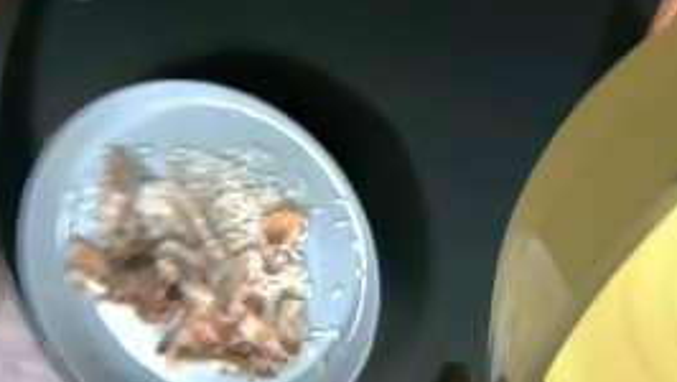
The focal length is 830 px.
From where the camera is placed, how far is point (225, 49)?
40.9 centimetres

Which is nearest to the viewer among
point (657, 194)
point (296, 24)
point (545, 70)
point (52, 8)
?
point (657, 194)

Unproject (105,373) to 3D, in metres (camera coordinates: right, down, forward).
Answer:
(-0.115, 0.091, 0.459)

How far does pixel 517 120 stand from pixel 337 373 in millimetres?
152

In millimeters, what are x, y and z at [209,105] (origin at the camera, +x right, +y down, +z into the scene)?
(-60, -42, 413)

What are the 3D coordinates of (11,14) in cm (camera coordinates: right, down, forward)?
(-15.6, -8.7, 42.7)

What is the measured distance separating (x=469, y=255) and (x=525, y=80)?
0.088 metres

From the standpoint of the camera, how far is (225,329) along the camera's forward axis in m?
0.431

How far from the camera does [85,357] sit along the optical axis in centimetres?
45.9

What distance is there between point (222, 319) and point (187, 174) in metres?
0.074

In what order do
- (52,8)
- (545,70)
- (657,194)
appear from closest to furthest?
(657,194), (545,70), (52,8)

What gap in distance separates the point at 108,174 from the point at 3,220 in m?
0.060

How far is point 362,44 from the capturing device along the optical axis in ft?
1.259

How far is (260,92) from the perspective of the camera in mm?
408

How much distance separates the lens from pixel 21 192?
0.457 meters

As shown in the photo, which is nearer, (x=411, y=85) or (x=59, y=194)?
(x=411, y=85)

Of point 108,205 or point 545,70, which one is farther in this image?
point 108,205

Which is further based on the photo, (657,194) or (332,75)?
(332,75)

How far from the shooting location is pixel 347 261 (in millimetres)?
411

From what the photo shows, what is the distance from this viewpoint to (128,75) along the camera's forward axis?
0.430m

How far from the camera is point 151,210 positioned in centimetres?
43.0

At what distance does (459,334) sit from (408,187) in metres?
0.076

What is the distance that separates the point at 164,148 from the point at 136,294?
7.1cm
